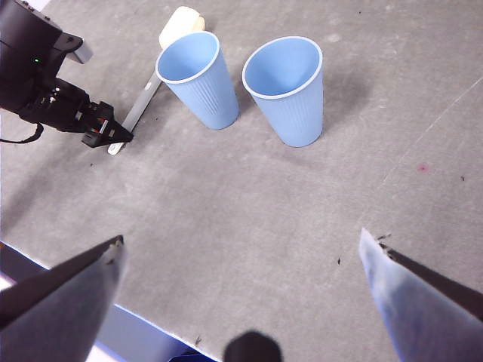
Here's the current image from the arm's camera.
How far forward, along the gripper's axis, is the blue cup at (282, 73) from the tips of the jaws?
Around 29cm to go.
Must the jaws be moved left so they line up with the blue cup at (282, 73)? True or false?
False
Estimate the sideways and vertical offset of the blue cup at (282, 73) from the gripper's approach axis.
Move the gripper 4cm to the right and 4cm up.
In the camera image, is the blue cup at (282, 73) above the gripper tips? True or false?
True.
